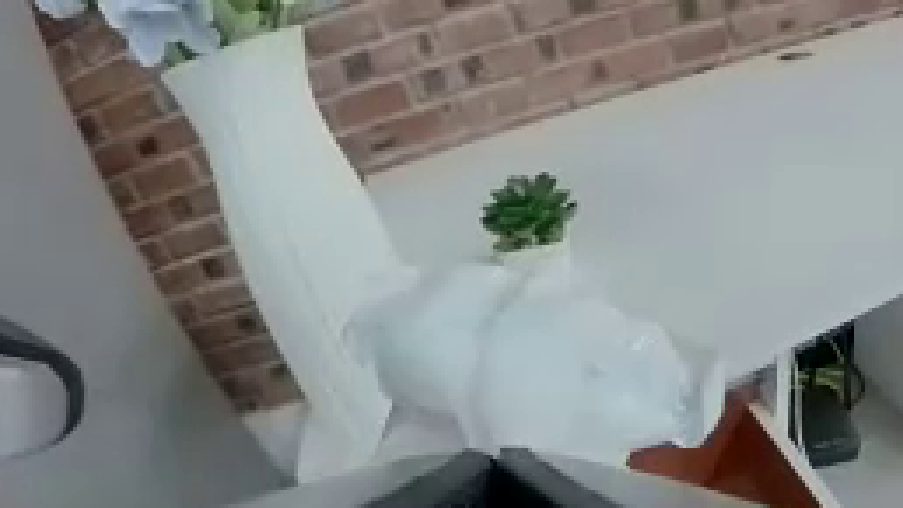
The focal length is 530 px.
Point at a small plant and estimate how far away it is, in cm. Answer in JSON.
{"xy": [530, 215], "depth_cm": 36.8}
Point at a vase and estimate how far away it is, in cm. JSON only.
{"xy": [292, 229], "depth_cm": 26.1}
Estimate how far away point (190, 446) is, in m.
0.718
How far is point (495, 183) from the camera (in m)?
0.643
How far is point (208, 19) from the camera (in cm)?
20.4
